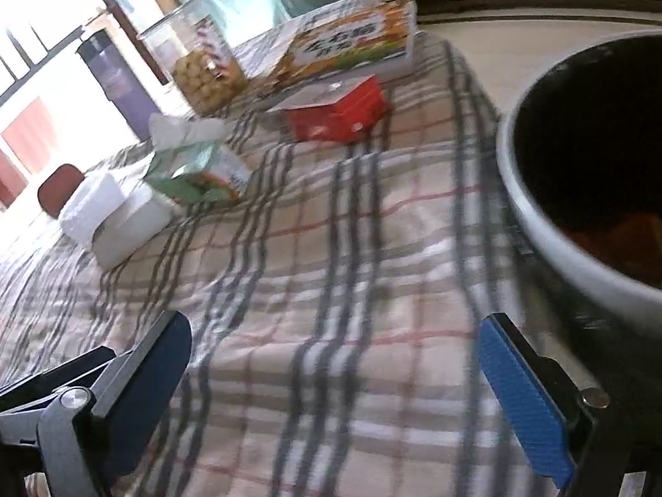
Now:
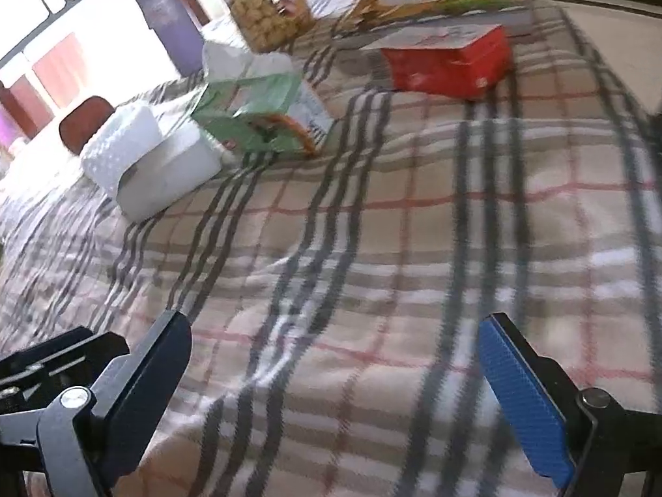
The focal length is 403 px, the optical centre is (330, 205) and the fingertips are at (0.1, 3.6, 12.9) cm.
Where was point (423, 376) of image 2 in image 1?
[298, 347]
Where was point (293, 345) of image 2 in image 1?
[216, 337]
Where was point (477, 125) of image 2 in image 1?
[349, 162]
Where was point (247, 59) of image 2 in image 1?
[186, 127]
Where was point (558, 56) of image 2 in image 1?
[427, 91]
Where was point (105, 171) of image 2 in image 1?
[80, 229]
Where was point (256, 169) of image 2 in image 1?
[196, 217]
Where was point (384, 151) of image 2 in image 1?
[285, 192]
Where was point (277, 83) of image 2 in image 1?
[202, 149]
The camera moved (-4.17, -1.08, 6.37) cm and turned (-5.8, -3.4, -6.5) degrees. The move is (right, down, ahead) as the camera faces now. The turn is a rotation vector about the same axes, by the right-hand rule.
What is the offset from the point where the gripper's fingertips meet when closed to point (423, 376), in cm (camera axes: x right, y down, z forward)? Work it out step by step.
In image 1: (298, 347)
Lens distortion: too large to triangulate
Depth ≈ 12.3 cm
Right of the camera ≈ 3.1 cm
Down from the camera ≈ 5.7 cm
From the fingertips = (right, down, depth) - fingertips = (3.1, 5.7, 12.3) - (0.1, 3.6, 12.9) = (3.0, 2.1, -0.6) cm
If I closed now, would that point be between the fingertips? no
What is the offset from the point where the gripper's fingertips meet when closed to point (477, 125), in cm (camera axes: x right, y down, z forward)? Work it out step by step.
In image 1: (349, 162)
Lens distortion: too large to triangulate
Depth ≈ 18.7 cm
Right of the camera ≈ 7.3 cm
Down from the camera ≈ -4.0 cm
From the fingertips = (right, down, depth) - fingertips = (7.3, -4.0, 18.7) - (0.1, 3.6, 12.9) = (7.2, -7.6, 5.8) cm
If I closed now, would that point be between the fingertips? no
